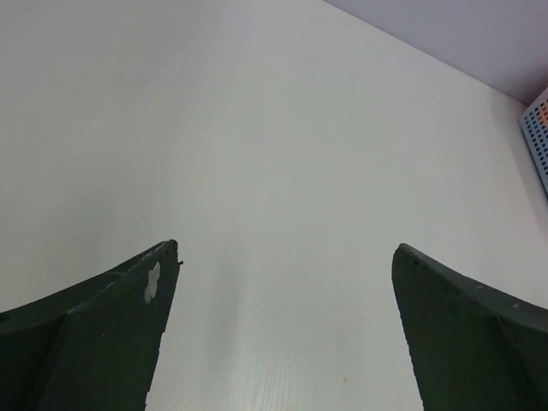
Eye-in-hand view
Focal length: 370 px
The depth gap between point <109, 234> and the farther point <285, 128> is 13.7 centimetres.
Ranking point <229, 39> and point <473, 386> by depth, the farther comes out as point <229, 39>.
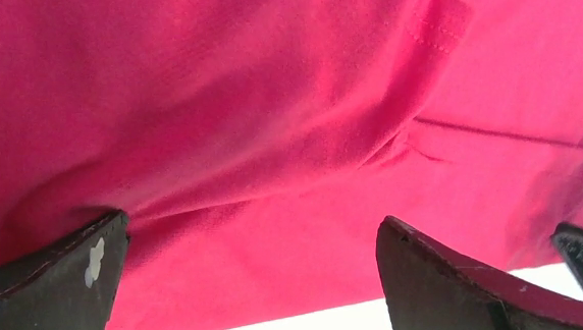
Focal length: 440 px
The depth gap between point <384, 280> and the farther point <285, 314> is 8.5 centimetres.
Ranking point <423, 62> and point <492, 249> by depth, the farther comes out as point <492, 249>.
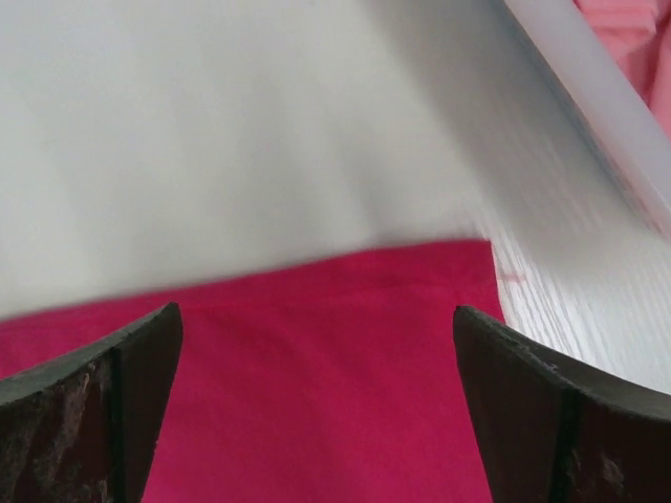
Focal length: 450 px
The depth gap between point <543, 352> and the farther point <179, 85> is 15.0 centimetres.
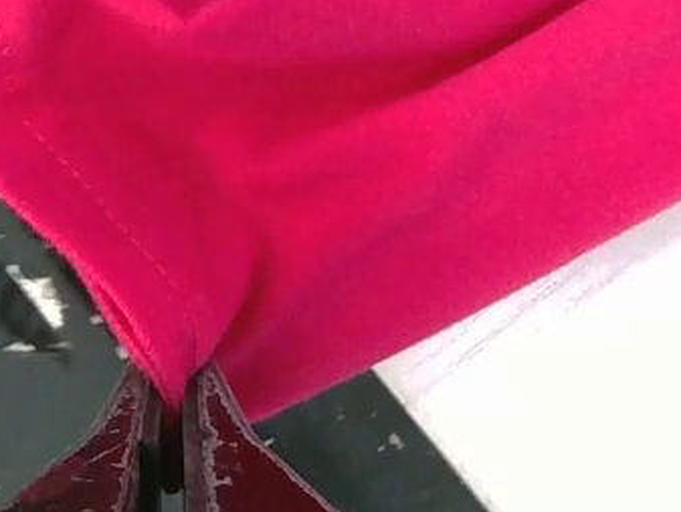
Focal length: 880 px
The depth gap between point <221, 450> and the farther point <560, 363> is 9.2 centimetres.
